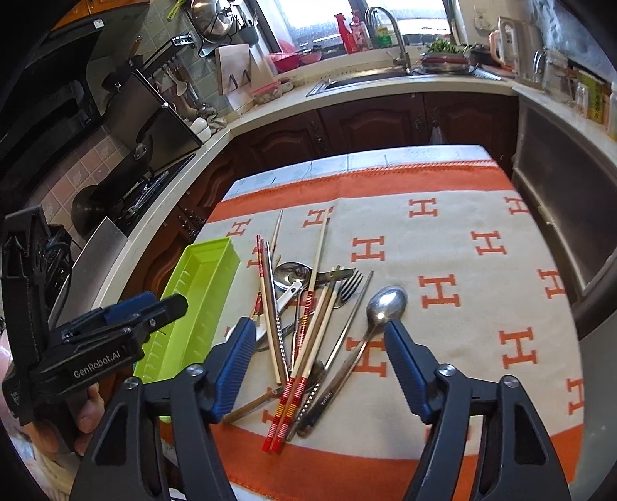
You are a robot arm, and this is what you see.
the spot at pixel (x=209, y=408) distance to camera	62 millimetres
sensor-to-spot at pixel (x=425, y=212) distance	338 millimetres
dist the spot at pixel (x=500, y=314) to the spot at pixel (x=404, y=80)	774 millimetres
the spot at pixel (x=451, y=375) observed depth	69 millimetres
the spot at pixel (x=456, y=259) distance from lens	273 millimetres
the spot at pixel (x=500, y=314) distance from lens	210 millimetres
